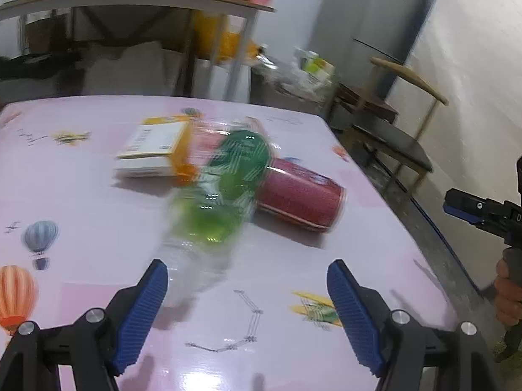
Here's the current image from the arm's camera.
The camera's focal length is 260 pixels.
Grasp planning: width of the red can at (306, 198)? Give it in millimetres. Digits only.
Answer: 60
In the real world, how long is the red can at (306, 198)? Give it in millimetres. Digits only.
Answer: 86
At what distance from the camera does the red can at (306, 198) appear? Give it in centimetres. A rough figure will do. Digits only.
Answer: 26
